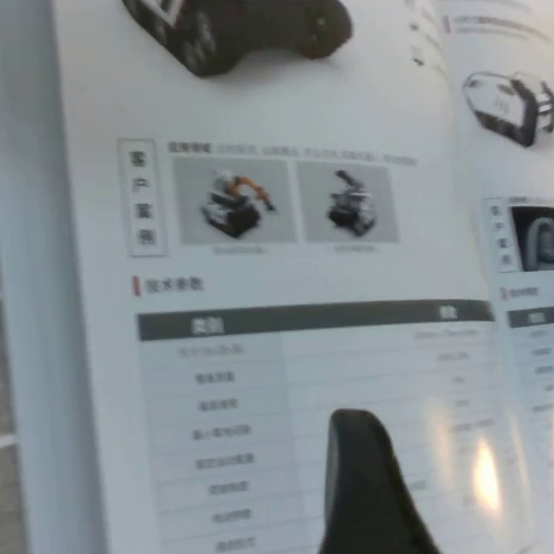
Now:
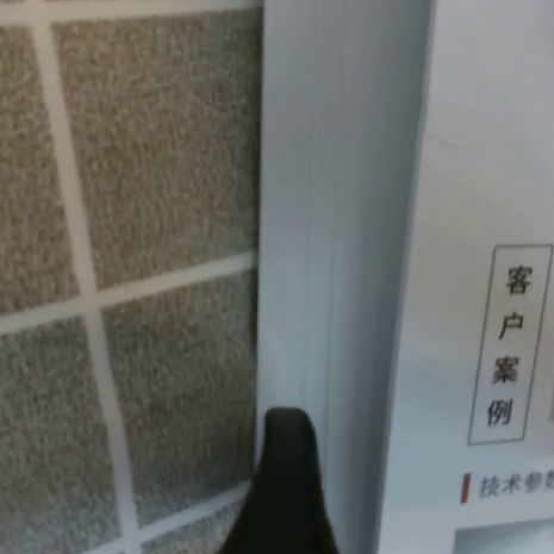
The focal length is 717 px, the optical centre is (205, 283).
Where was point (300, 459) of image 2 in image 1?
on the gripper
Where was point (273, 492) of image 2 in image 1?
on the gripper
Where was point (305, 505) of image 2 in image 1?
on the gripper
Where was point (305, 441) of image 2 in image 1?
on the gripper
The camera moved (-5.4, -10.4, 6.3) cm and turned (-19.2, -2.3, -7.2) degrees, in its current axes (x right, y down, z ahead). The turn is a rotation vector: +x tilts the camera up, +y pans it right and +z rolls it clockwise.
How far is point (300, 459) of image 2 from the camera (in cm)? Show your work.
Match in image 1: it moves with the camera, so can't triangulate
Depth ≈ 9.3 cm
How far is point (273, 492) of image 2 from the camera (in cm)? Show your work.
Match in image 1: it moves with the camera, so can't triangulate
Depth ≈ 8.6 cm
